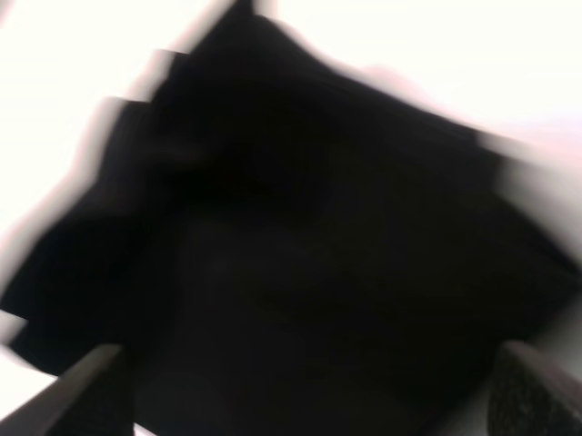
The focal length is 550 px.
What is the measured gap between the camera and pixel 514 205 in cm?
19.8

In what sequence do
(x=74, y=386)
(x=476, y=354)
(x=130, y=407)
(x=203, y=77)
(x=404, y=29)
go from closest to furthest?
(x=74, y=386)
(x=130, y=407)
(x=476, y=354)
(x=404, y=29)
(x=203, y=77)

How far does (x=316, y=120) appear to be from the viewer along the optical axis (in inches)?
9.71

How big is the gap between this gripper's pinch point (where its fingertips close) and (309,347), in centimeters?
11.4

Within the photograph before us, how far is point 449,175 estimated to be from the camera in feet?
0.697

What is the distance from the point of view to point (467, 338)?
20.1cm

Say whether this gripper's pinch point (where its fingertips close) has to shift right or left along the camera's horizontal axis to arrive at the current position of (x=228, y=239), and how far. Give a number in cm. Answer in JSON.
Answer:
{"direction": "left", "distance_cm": 3.3}

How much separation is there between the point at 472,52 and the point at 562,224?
0.075 meters

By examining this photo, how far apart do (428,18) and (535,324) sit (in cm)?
12.8

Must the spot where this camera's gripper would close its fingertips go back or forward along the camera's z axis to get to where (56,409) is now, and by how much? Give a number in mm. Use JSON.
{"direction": "back", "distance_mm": 30}

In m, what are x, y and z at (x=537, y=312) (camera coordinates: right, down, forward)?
(0.085, 0.031, 0.189)

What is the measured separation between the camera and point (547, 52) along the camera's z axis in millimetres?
197

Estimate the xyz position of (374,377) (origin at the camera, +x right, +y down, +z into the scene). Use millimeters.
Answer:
(34, 62, 218)

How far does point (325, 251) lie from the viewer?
23.3 centimetres

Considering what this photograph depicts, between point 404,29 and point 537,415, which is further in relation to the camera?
point 404,29

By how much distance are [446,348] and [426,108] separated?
0.311 ft

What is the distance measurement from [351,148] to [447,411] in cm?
11.1

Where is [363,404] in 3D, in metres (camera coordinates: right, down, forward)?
(0.029, 0.073, 0.219)

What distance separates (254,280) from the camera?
247mm

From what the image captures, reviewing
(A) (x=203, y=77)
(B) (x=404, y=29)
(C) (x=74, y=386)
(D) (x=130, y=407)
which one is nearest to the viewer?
(C) (x=74, y=386)

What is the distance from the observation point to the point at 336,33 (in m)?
0.254

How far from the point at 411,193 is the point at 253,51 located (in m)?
0.115

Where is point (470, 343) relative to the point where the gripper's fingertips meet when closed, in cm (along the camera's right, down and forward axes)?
(6.1, 1.4, 8.1)

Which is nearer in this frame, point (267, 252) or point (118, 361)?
point (118, 361)

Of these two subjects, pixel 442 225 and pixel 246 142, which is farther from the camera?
pixel 246 142

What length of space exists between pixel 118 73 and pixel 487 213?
10.11 inches

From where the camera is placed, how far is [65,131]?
0.389 metres
